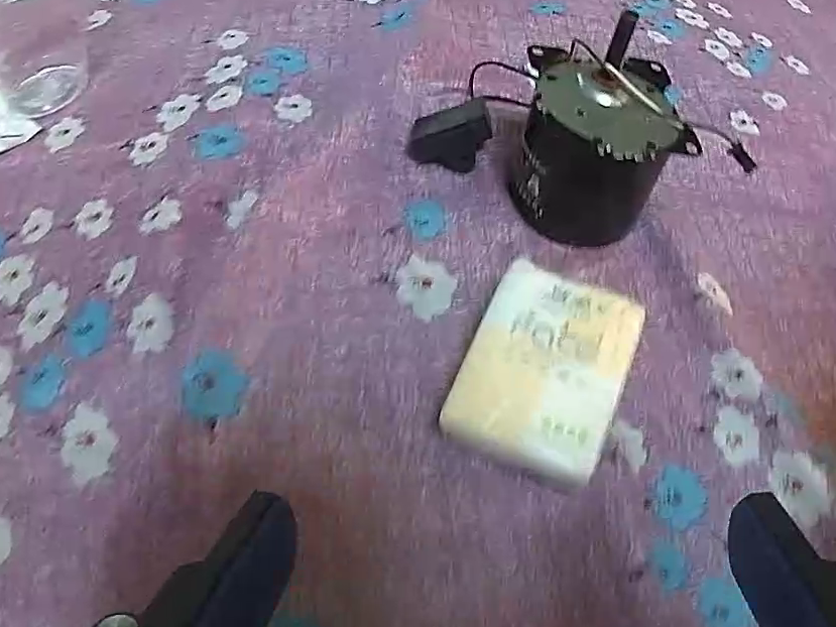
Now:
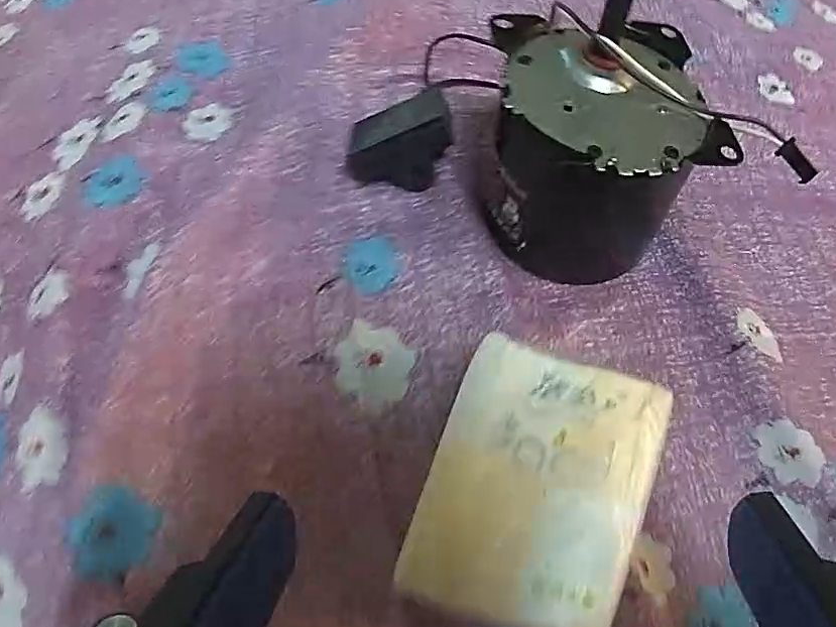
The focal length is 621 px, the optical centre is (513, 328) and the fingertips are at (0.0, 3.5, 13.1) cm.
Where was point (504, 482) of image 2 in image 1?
[524, 352]
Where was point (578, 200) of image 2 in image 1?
[583, 178]
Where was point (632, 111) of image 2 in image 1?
[626, 118]
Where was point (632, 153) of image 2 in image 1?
[624, 145]
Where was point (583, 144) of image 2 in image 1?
[589, 135]
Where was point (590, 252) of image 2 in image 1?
[589, 220]
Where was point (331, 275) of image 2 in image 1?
[395, 223]
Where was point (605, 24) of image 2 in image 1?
[610, 56]
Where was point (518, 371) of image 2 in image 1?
[536, 282]
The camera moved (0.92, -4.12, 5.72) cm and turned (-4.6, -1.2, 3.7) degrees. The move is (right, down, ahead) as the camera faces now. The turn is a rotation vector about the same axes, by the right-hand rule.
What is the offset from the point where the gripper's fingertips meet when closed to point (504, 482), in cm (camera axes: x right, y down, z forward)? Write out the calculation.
Match in image 1: (524, 352)
Lens distortion: small
Corrected for the turn = (524, 352) rotated by (4.6, 1.2, -3.7) degrees = (537, 301)
Disparity in y = 301 - 482 = -181 px
Pixels from centre = 301 - 328 = -27 px
Depth = (focal length * move down - pixels from centre * move ahead) / disparity = (621 * (-4.12) - (-27) * 5.72) / (-181) = (-2558.52 - (-154.44)) / (-181) = -2404.08 / (-181) = 13.3 cm
Right of the camera = (x - centre x) * depth / focal length = (504 - 513) * 13.3 / 621 = -0.2 cm
Down from the camera = (y - centre y) * depth / focal length = (482 - 328) * 13.3 / 621 = 3.3 cm
From the fingertips = (right, down, depth) - fingertips = (-0.2, 3.3, 13.3) - (0.0, 3.5, 13.1) = (-0.2, -0.2, 0.2) cm
Between the fingers? yes
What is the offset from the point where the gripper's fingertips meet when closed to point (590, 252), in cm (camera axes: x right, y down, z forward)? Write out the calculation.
Match in image 1: (589, 220)
Lens distortion: small
Corrected for the turn = (589, 220) rotated by (4.6, 1.2, -3.7) degrees = (595, 162)
Disparity in y = 162 - 252 = -90 px
Pixels from centre = 162 - 328 = -166 px
Depth = (focal length * move down - pixels from centre * move ahead) / disparity = (621 * (-4.12) - (-166) * 5.72) / (-90) = (-2558.52 - (-949.52)) / (-90) = -1609 / (-90) = 17.9 cm
Right of the camera = (x - centre x) * depth / focal length = (590 - 513) * 17.9 / 621 = 2.2 cm
Down from the camera = (y - centre y) * depth / focal length = (252 - 328) * 17.9 / 621 = -2.2 cm
From the fingertips = (right, down, depth) - fingertips = (2.2, -2.2, 17.9) - (0.0, 3.5, 13.1) = (2.2, -5.7, 4.8) cm
Between the fingers? no
